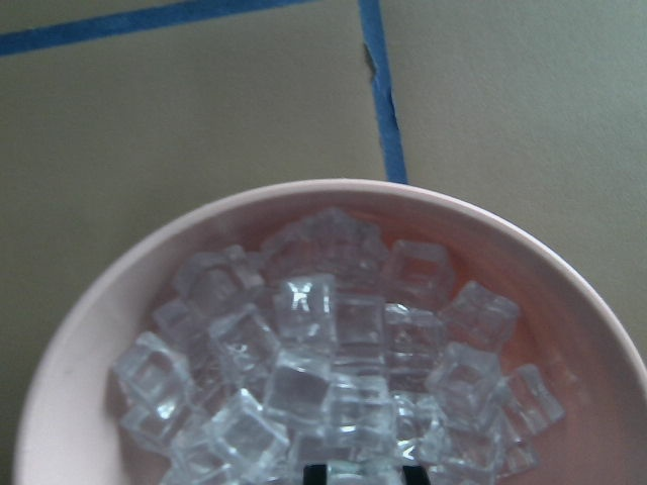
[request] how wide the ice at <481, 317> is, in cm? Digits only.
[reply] 2.7
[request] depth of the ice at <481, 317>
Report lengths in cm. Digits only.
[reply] 18.6
